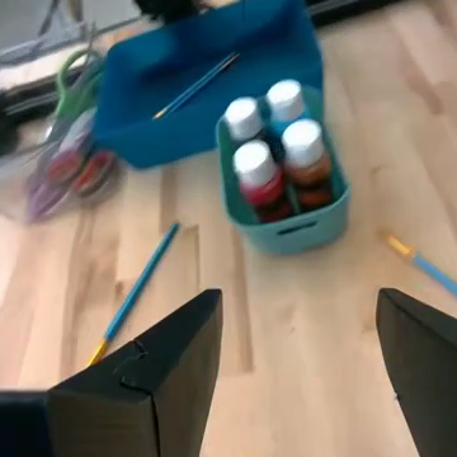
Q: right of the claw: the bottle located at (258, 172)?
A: no
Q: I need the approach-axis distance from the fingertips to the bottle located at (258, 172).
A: 20 cm
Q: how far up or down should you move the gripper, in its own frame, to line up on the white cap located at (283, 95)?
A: up by 5 cm
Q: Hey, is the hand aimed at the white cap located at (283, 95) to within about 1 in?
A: no
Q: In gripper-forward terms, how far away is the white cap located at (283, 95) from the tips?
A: 25 cm
